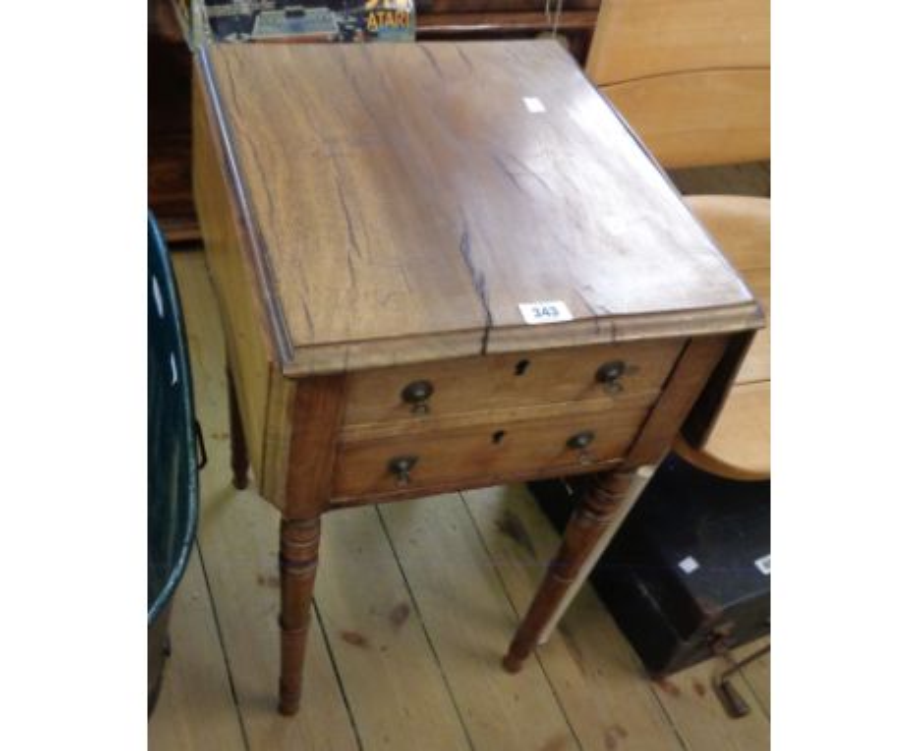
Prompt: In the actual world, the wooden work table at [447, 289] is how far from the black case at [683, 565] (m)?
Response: 0.71

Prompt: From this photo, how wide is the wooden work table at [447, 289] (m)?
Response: 0.52

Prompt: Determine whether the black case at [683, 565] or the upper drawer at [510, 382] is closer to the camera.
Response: upper drawer

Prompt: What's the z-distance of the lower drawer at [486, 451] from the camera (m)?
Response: 1.47

